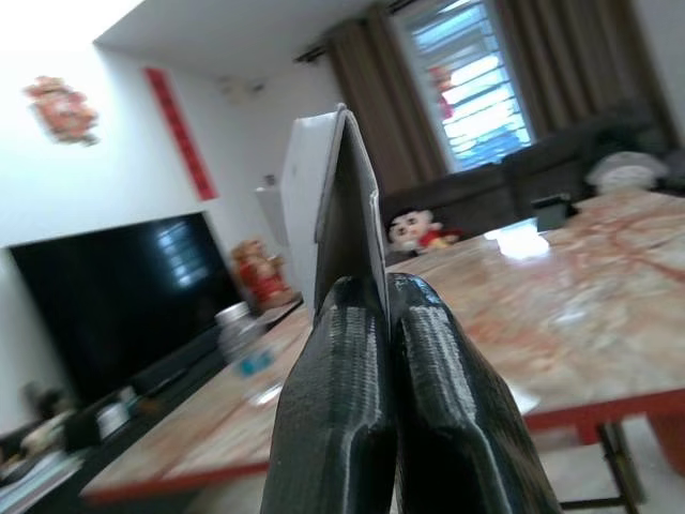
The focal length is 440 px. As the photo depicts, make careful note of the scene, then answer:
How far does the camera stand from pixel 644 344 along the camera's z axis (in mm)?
373

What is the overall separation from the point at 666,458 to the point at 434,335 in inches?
56.03

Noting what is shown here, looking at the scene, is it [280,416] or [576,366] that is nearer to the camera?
[280,416]

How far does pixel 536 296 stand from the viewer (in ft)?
1.871

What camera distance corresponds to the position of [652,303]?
17.04 inches

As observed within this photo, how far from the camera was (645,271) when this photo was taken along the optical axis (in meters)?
0.512

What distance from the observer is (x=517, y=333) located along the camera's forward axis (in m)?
0.489

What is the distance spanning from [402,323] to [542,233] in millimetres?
911

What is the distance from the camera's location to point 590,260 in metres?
0.615

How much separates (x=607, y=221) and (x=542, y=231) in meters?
0.132

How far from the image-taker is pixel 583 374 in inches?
14.44

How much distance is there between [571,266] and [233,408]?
533mm

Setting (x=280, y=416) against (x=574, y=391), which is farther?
(x=574, y=391)

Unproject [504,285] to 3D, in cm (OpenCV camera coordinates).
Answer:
(24.4, 3.8, 66.0)

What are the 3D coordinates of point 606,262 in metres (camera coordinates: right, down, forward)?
(0.356, 0.003, 0.587)

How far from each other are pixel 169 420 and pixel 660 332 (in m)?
0.691

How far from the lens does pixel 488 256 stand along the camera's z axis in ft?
2.895

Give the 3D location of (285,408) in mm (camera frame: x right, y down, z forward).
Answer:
(-8, 22, 64)

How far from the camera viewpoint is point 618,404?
31.9cm

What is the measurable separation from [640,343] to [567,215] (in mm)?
638
